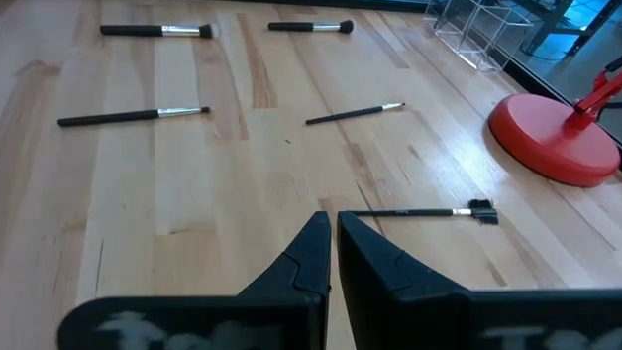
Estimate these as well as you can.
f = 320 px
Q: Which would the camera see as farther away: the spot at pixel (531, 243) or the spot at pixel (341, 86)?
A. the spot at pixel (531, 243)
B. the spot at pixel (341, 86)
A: B
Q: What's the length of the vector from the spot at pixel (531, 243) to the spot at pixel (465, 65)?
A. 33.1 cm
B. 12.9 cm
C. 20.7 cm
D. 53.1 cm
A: A
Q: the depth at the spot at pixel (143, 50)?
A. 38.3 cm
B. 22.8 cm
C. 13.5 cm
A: A
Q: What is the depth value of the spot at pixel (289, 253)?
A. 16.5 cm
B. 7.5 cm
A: B
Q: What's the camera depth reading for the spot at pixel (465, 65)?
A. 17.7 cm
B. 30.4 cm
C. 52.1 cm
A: C
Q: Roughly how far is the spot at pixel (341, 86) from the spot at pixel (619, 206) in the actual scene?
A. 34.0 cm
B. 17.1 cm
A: A
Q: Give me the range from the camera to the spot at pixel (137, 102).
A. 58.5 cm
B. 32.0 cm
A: B
